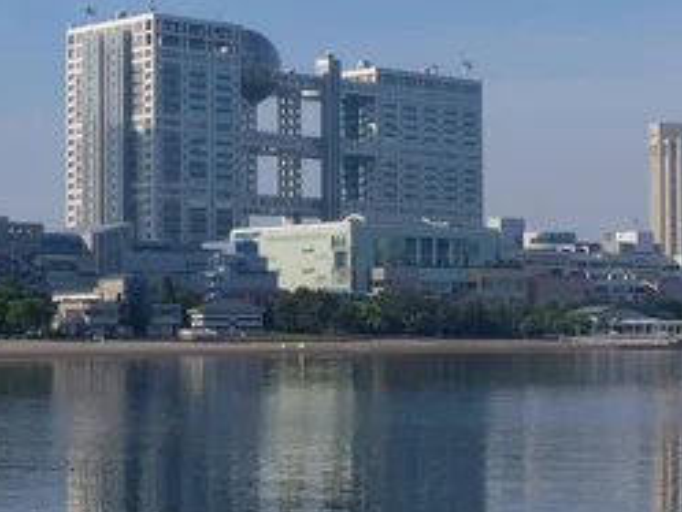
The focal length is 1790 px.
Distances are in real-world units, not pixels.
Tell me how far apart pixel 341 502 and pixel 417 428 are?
21.4 meters

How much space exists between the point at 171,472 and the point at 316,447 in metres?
7.93

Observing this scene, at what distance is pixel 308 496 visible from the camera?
33873mm

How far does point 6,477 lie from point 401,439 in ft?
48.8

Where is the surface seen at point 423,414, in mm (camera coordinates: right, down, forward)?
(2849, 5514, 61858)

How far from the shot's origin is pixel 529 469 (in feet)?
133

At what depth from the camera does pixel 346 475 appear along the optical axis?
38.6 m

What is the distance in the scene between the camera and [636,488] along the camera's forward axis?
36.1m

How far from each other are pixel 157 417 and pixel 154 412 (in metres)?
3.46

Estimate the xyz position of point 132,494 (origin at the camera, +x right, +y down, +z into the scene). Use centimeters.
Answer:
(-402, 461, 3441)

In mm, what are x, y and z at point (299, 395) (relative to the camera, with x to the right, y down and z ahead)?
(-1756, 5984, 76312)

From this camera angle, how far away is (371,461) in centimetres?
4219

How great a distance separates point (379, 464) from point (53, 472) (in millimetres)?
7587

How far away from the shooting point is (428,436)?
50.9 m

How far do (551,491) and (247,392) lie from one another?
4431cm

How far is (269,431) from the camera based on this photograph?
52914 millimetres

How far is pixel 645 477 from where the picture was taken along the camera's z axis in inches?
1519

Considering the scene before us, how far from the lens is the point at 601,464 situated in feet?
138
